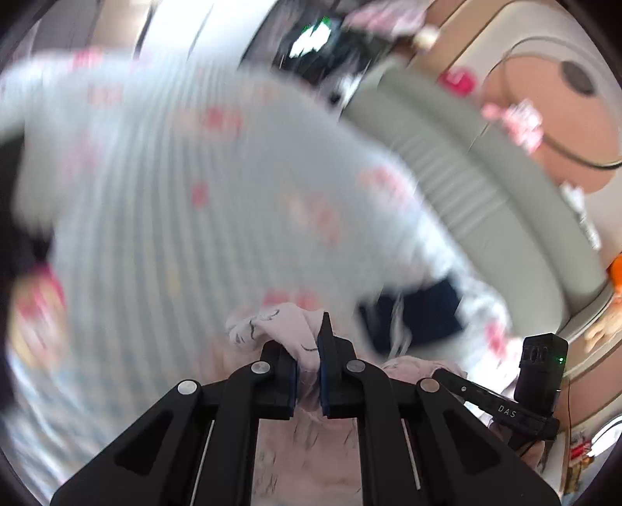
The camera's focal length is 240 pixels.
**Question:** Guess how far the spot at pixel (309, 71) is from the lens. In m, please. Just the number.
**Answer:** 1.536

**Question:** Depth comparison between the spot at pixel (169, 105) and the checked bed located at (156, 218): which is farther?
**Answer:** spot at pixel (169, 105)

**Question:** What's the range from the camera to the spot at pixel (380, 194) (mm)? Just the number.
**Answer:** 643

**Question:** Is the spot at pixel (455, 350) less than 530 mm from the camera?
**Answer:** yes

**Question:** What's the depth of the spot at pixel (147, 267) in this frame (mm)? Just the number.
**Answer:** 243

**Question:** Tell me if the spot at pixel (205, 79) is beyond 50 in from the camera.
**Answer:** no

